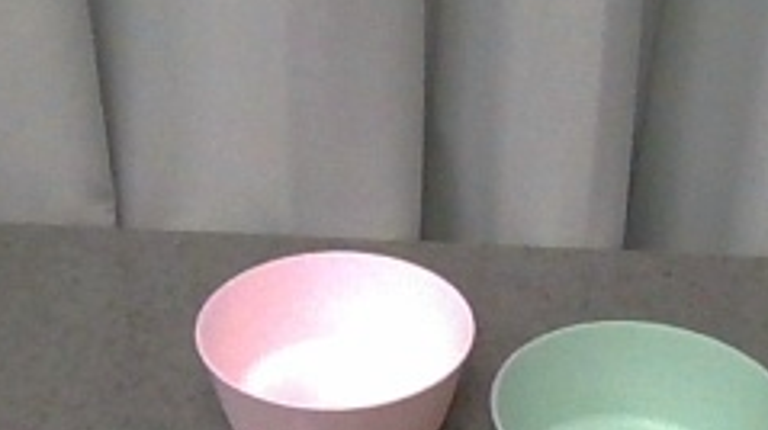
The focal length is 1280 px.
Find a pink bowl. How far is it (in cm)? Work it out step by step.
Position in the image: (339, 348)
Opposite edges: (204, 362), (464, 362)
Apparent size = 464 - 204 = 260 px
True size ~ 11.4 cm
Depth = focal length * true size / apparent size = 1280 * 11.4 / 260 = 56.1 cm
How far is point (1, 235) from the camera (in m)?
0.715
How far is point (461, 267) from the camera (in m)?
0.685
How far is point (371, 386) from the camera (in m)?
0.588
